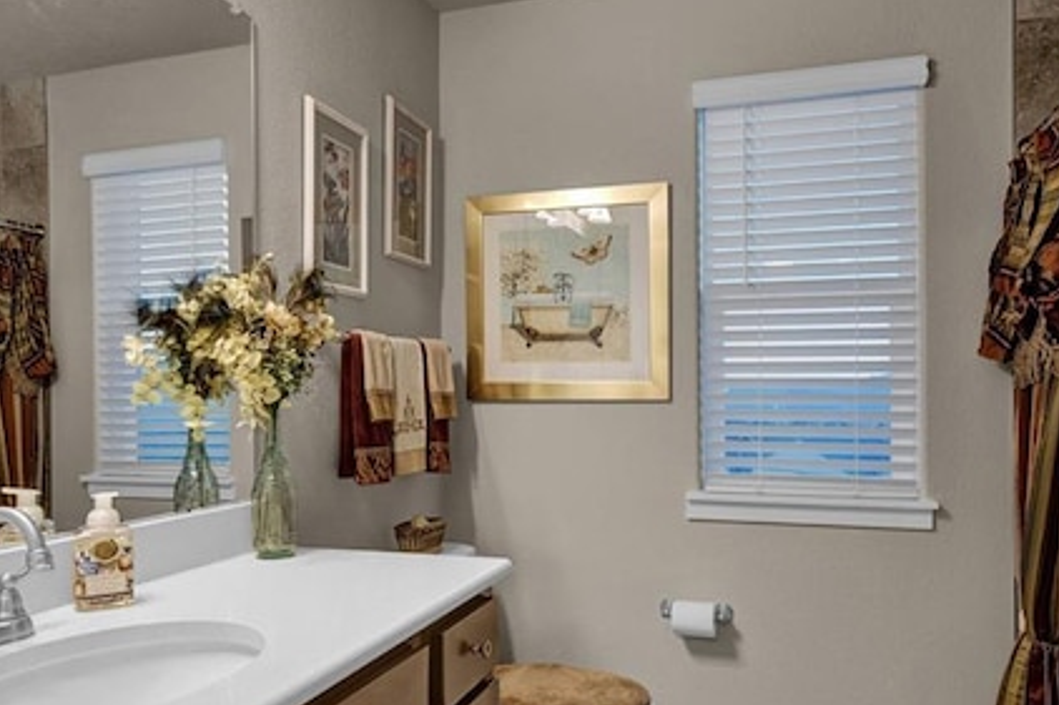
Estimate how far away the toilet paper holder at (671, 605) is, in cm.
253.7
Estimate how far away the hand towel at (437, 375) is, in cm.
257.2
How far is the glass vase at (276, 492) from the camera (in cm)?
179.8
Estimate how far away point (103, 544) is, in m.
1.37
